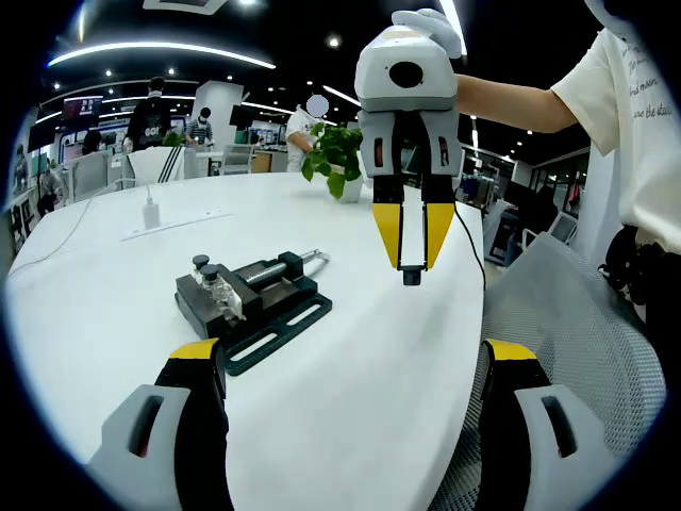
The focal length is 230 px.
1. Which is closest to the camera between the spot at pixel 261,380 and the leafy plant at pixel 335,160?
The spot at pixel 261,380, it seems.
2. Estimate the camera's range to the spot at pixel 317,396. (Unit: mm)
Approximately 153 mm.
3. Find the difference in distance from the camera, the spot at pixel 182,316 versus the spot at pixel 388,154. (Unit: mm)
Around 29 mm deeper.
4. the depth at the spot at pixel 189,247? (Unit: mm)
Roughly 319 mm.
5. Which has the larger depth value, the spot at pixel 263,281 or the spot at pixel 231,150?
I think the spot at pixel 231,150.
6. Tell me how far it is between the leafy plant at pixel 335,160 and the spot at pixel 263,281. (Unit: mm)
598 mm
